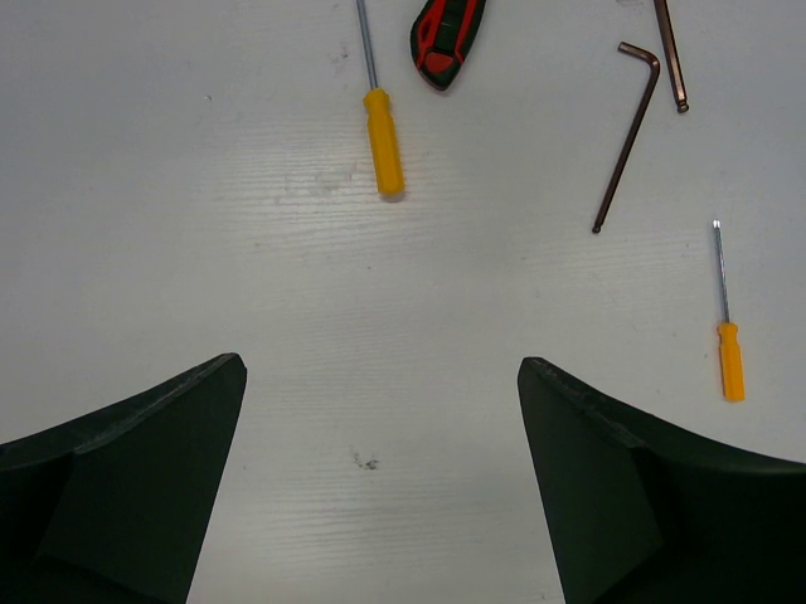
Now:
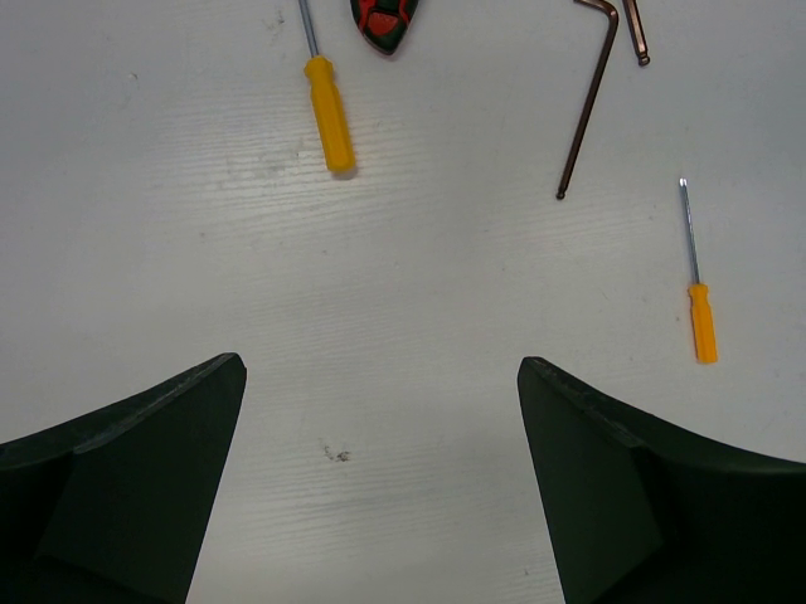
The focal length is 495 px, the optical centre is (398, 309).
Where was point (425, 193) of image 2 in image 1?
[467, 219]
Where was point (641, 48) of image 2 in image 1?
[681, 96]
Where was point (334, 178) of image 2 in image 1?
[383, 200]
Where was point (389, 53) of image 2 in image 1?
[443, 89]
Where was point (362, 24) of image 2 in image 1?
[419, 62]
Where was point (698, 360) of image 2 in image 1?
[725, 397]
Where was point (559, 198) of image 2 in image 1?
[595, 232]
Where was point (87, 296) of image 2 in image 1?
[146, 294]
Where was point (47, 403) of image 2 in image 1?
[100, 391]
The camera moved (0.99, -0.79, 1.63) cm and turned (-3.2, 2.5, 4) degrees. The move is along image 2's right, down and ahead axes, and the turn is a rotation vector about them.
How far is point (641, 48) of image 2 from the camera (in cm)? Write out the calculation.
Same point in image 1: (681, 96)
Lens distortion: small
Corrected for the turn = (681, 96) rotated by (3.2, -2.5, -4) degrees = (644, 49)
Shift in x = 644 − 641 = 3 px, too small to triangulate
Depth ≈ 30.3 cm
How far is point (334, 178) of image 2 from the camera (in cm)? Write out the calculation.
Same point in image 1: (383, 200)
Lens distortion: small
Corrected for the turn = (383, 200) rotated by (3.2, -2.5, -4) degrees = (352, 172)
Shift in x = 352 − 334 = 18 px
Pixels from centre = 352 − 398 = -46 px
Depth = (focal length × move right − pixels from centre × move ahead) ÷ shift = (495 × 0.99 − (-46) × 1.63) ÷ 18 = (490.05 − (-74.98)) ÷ 18 = 565.03 ÷ 18 = 31.4 cm
